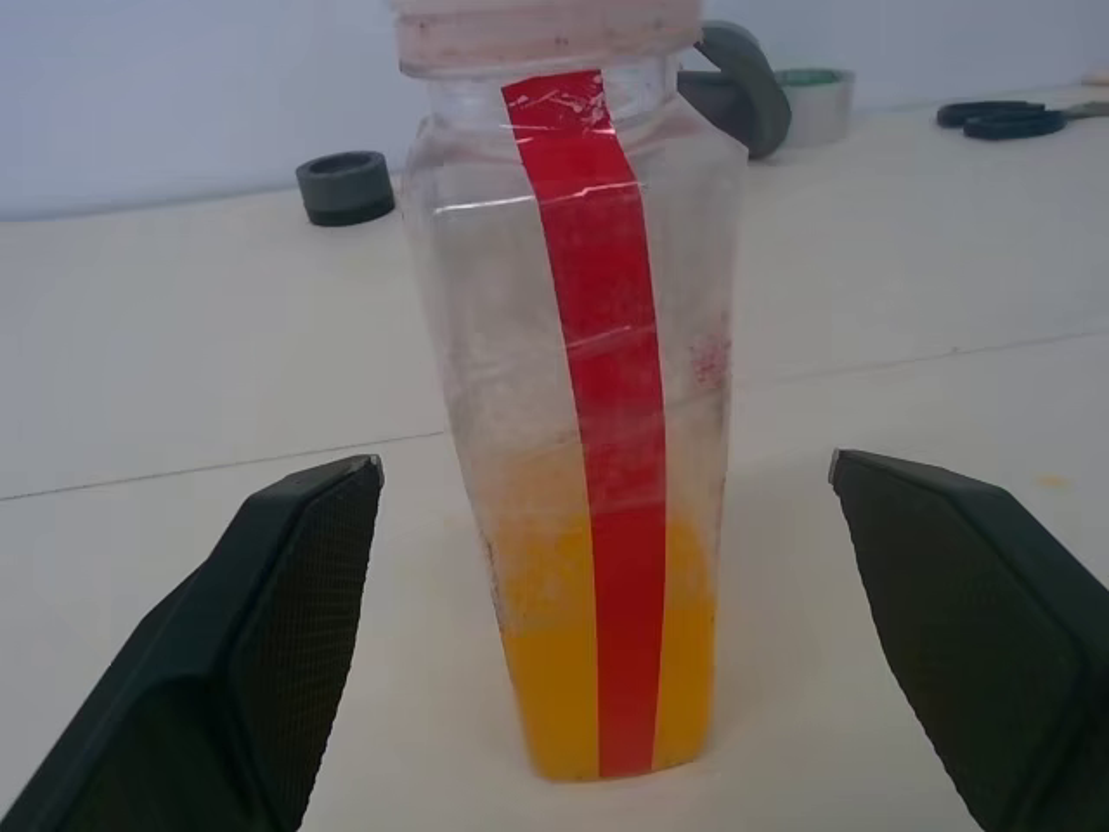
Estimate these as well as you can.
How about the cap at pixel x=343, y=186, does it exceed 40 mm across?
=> Yes
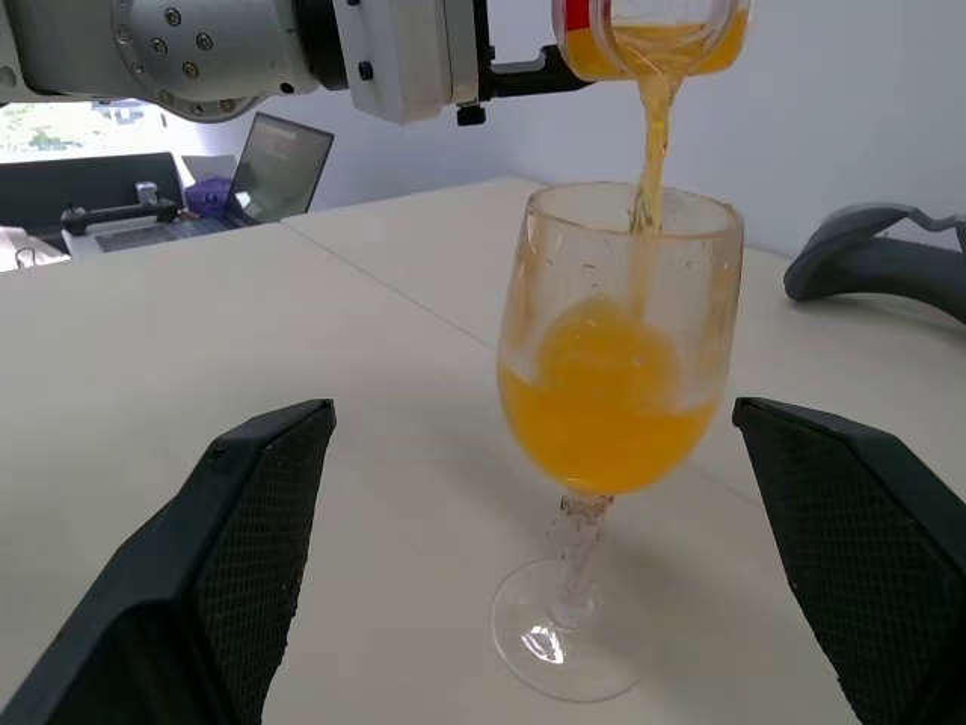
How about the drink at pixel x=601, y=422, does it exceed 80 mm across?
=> No
